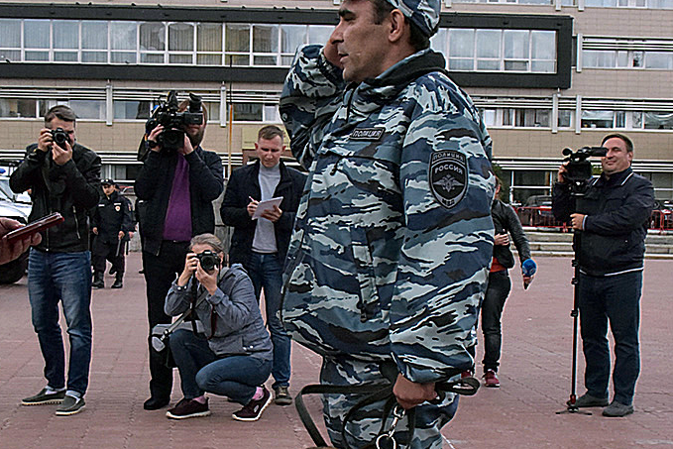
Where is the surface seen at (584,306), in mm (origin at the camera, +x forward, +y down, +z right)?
(9618, 677, 2014)

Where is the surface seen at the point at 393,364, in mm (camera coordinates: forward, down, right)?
(3315, 398, 163)

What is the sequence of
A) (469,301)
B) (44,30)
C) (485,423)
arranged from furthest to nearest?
(44,30) > (485,423) > (469,301)

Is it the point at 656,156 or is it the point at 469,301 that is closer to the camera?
the point at 469,301

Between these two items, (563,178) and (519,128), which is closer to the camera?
(563,178)

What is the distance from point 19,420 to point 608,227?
4748 millimetres

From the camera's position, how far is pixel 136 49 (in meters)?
61.9

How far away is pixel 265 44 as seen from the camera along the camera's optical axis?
2468 inches

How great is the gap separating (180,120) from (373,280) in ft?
19.1

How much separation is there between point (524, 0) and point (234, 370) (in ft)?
200

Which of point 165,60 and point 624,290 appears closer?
point 624,290

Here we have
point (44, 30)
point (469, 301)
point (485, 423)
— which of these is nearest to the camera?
point (469, 301)

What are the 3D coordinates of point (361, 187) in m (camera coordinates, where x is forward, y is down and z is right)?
(3.37, -0.10, 0.07)

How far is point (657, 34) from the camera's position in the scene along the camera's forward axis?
67.6 metres

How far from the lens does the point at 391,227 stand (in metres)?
3.39

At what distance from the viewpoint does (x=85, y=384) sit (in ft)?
29.2

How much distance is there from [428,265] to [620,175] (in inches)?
262

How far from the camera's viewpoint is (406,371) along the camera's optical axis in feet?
10.4

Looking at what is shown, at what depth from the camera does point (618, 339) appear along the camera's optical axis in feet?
30.7

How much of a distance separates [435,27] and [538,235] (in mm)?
39296

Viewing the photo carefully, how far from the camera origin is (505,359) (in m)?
12.4

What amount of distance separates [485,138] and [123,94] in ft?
197

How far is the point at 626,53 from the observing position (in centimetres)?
6738
